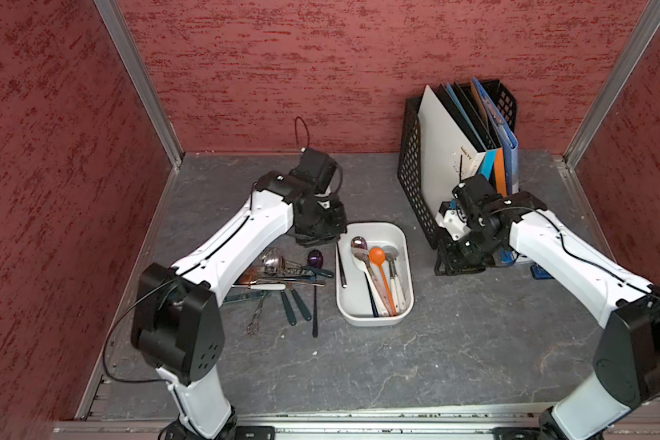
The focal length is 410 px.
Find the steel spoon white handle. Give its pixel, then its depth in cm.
(390, 251), 101.0 cm
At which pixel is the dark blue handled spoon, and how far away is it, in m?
(358, 243), 1.014 m
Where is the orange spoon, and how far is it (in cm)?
(377, 255), 99.6 cm
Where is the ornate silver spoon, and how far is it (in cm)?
(253, 328), 89.7 cm
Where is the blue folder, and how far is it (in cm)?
(511, 145), 84.6 cm
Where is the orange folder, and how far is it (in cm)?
(500, 163), 87.4 cm
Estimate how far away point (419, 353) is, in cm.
86.8
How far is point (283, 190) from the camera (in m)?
0.610
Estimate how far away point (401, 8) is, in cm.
91.3
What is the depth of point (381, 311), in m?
0.916
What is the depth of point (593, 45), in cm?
99.2
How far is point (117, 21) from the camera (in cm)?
92.2
